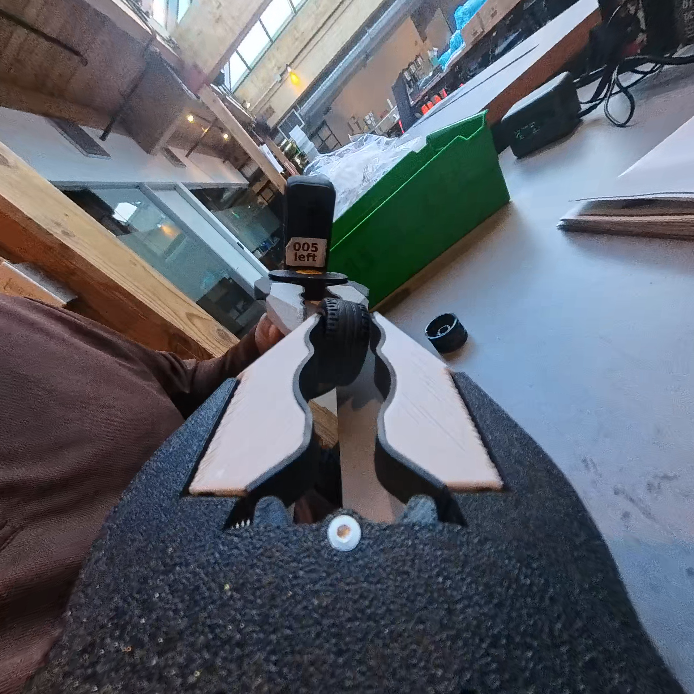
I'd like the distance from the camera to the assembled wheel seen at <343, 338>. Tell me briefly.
The range from the camera to the assembled wheel seen at <343, 338> is 5 inches.
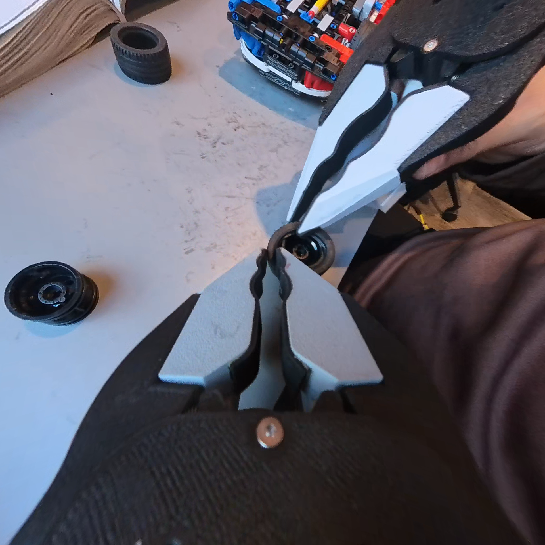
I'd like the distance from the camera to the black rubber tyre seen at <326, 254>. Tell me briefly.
The range from the camera to the black rubber tyre seen at <326, 254> is 6 inches.
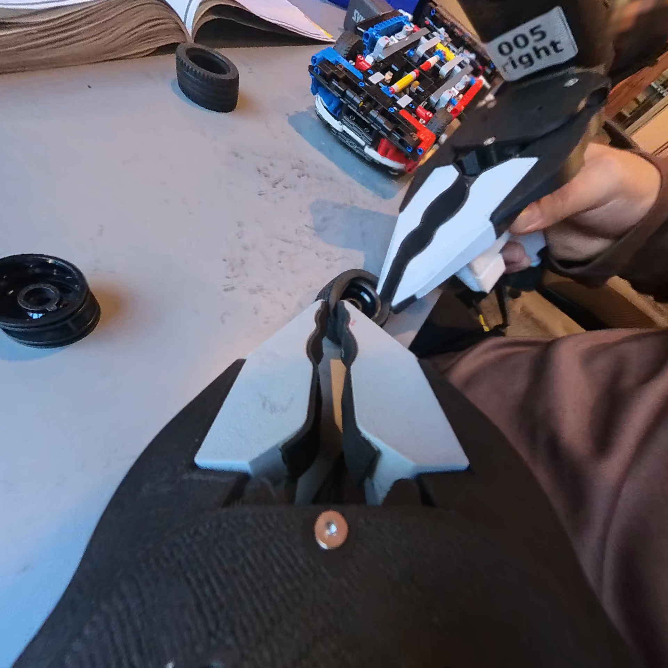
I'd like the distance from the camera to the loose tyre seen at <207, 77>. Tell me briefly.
The range from the camera to the loose tyre seen at <207, 77> is 8 inches.
